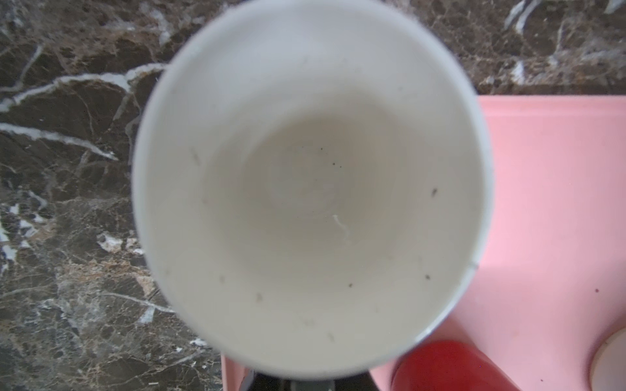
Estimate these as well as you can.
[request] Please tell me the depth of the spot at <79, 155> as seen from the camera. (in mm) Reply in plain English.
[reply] In camera coordinates, the spot at <79, 155> has a depth of 147 mm.
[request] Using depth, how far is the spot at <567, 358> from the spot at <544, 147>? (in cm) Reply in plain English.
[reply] The distance of the spot at <567, 358> from the spot at <544, 147> is about 16.0 cm.
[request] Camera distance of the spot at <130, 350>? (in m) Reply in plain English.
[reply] The spot at <130, 350> sits 0.165 m from the camera.
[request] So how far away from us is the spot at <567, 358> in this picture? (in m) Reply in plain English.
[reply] Measured from the camera, the spot at <567, 358> is 0.175 m away.
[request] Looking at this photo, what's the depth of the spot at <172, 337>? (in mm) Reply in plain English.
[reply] The z-distance from the camera to the spot at <172, 337> is 165 mm.
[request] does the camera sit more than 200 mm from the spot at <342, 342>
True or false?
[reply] false
